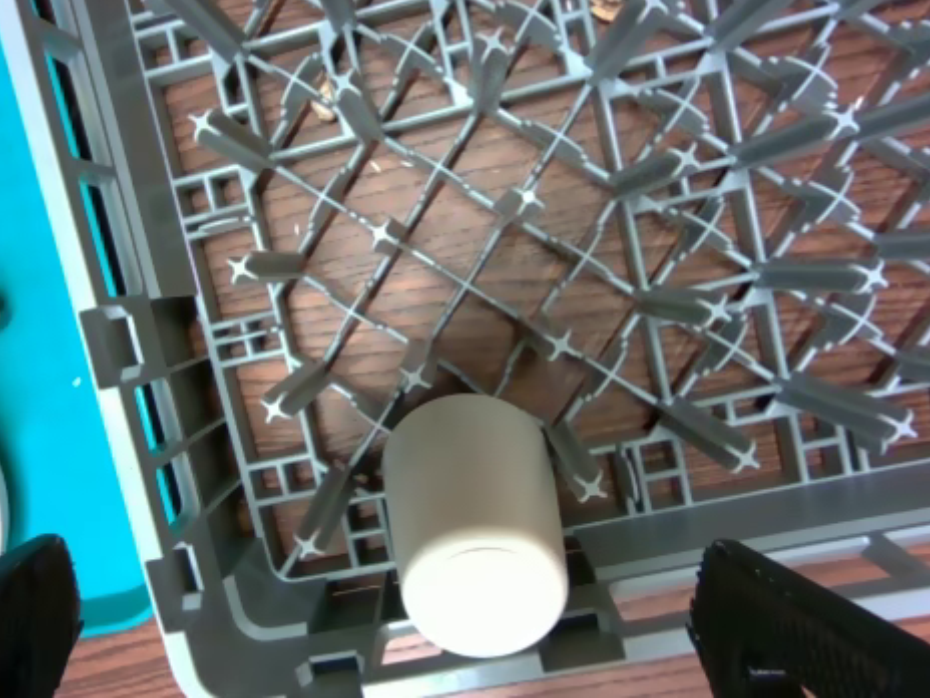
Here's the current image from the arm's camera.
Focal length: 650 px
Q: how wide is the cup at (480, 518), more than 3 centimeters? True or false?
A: true
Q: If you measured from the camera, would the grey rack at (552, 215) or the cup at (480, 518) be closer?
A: the cup
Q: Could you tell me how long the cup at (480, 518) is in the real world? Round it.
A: 10 centimeters
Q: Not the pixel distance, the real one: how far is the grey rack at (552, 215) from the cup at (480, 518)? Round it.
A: 15 centimeters
